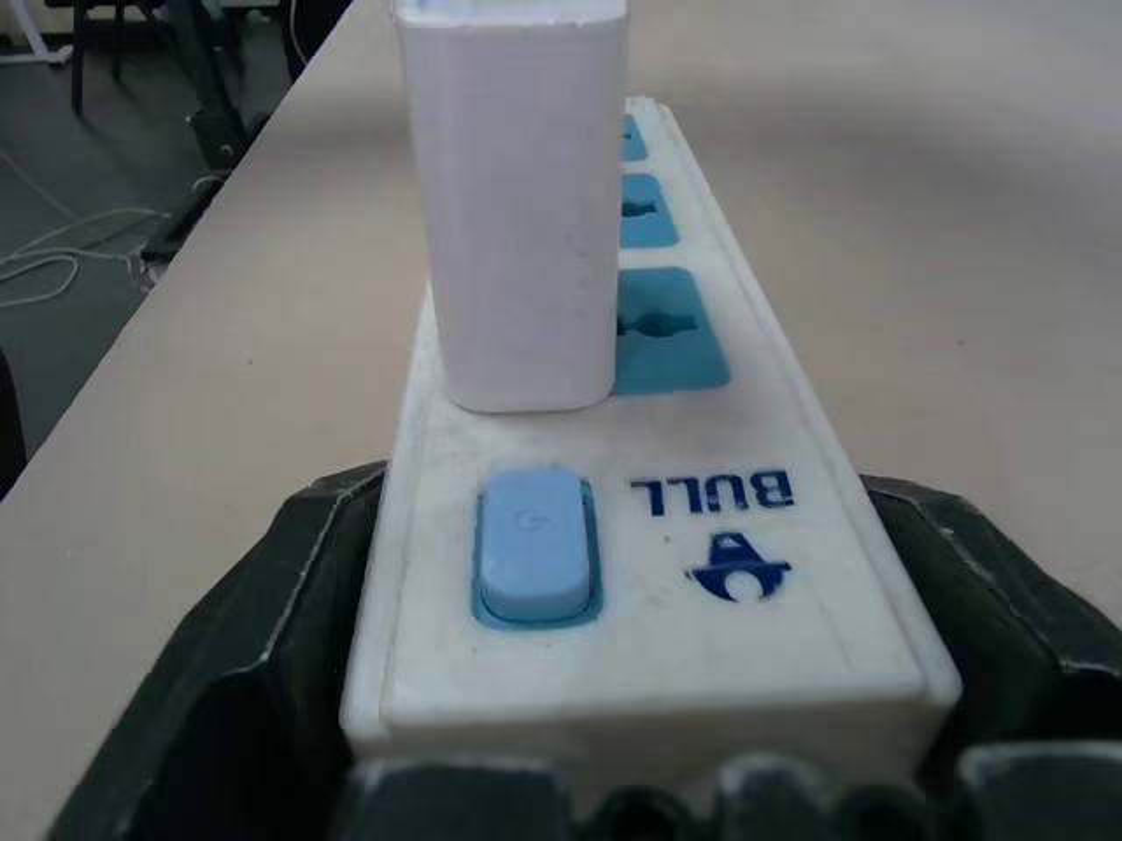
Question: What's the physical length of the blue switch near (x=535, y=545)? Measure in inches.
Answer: ~0.7 inches.

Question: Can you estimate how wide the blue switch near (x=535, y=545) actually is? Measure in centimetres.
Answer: ~1.1 centimetres.

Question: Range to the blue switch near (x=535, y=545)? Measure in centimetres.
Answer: ~6.8 centimetres.

